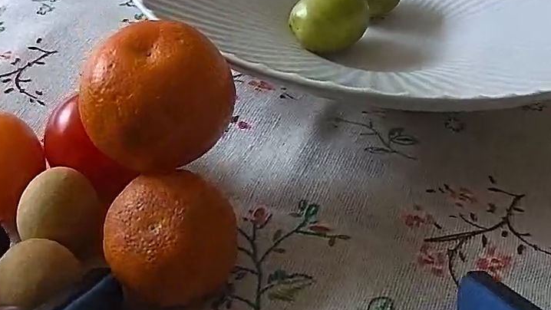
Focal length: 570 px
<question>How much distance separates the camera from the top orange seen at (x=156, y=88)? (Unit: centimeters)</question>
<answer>About 13.4 centimeters</answer>
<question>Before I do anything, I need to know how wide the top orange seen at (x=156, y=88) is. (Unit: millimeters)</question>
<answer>About 40 millimeters</answer>
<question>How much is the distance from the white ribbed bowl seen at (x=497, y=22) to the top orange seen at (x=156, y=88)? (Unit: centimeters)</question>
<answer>About 17.2 centimeters</answer>
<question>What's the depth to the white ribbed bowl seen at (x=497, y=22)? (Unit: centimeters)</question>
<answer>About 24.3 centimeters</answer>
